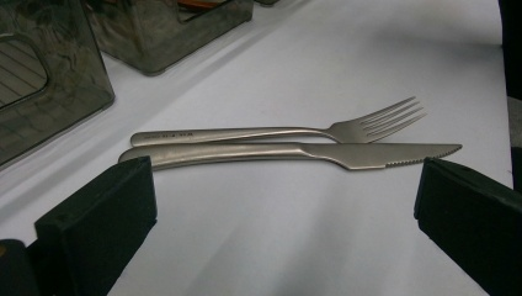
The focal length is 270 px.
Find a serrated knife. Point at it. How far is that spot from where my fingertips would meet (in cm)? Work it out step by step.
Where the fingertips would meet: pixel (283, 166), depth ~ 11.4 cm
Serrated knife: pixel (357, 157), depth ~ 17.6 cm
Ahead = object depth - fingertip depth = 17.6 - 11.4 = 6.2 cm
Right of the fingertips ~ 5.4 cm
Down from the fingertips ~ -0.2 cm
Total distance = sqrt(ahead**2 + right**2 + down**2) = sqrt(6.2**2 + 5.4**2 + (-0.2)**2) = 8.2 cm
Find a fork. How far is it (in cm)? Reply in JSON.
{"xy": [367, 128], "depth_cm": 19.9}
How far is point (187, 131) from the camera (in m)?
0.176
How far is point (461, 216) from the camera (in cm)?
6.8
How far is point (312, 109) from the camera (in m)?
0.209
